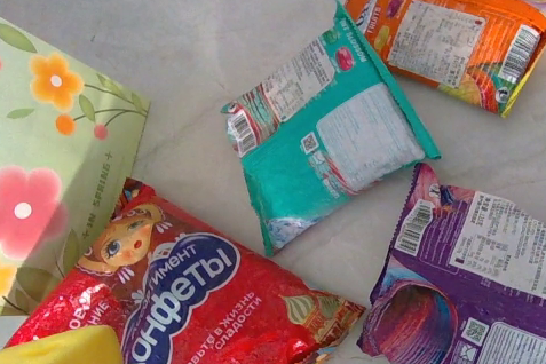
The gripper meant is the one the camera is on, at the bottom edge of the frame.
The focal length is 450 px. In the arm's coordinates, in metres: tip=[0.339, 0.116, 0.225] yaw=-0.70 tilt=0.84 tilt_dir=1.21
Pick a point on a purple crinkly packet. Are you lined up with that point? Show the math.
Purple crinkly packet: at (514, 286)
Going straight down, the gripper lands at: (454, 336)
Gap right in the picture ≈ 0.035 m
Gap up in the picture ≈ 0.025 m
Picture right, in the arm's axes = (cos(yaw), sin(yaw)) = (cos(-0.70), sin(-0.70)) = (0.765, -0.644)
Picture up, in the arm's axes = (-sin(yaw), cos(yaw)) = (0.644, 0.765)
Move = gap right × picture right + gap up × picture up = 0.035 × (0.765, -0.644) + 0.025 × (0.644, 0.765) = (0.043, -0.003) m
New position = tip + move = (0.339, 0.116) + (0.043, -0.003) = (0.382, 0.113) m
Distance to move = √(0.043² + (-0.003)²) = 0.043 m
Lined up (within 0.02 m)? 0.043 ≥ 0.02, so no
